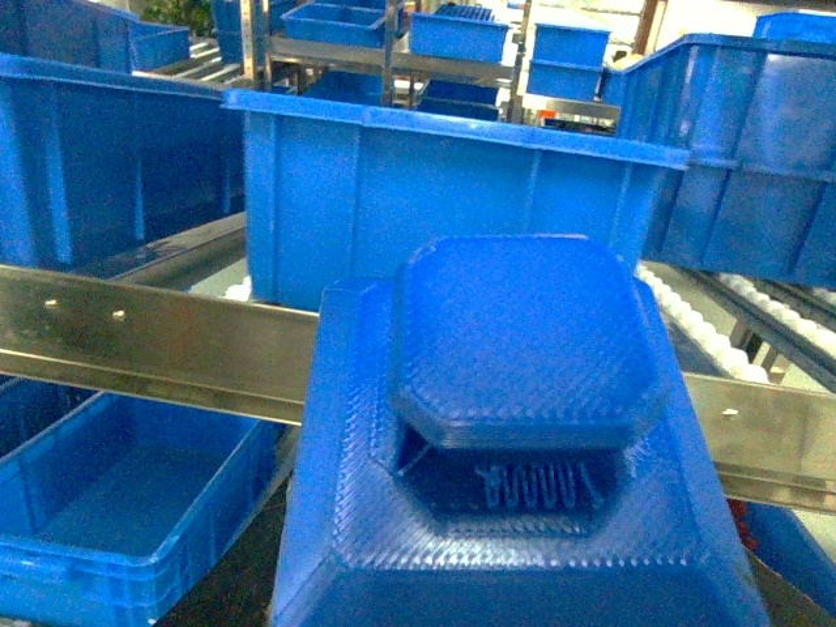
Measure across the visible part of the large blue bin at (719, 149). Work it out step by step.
Real size ≈ 33.2 cm
Opposite edges: (719, 35), (719, 271)
Size in the image = 271 - 35 = 236 px
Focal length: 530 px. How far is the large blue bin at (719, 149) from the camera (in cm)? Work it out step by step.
Depth = focal length · real size / size in the image = 530 · 33.2 / 236 = 74.6 cm
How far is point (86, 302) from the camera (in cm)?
40.1
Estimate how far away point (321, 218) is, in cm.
41.8
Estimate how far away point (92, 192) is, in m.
0.461
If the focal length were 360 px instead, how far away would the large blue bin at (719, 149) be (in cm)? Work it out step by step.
Depth = focal length · real size / size in the image = 360 · 33.2 / 236 = 50.6 cm
